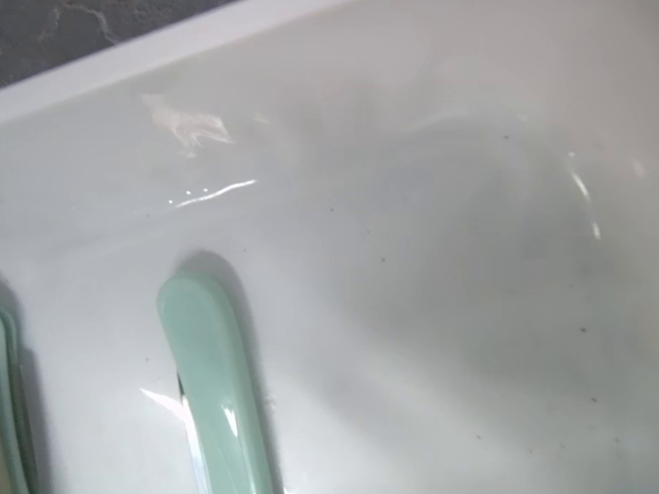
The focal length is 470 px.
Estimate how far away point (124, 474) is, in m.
0.16
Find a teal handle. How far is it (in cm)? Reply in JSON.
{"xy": [196, 315], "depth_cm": 14.7}
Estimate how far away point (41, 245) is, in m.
0.16
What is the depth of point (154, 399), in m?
0.16
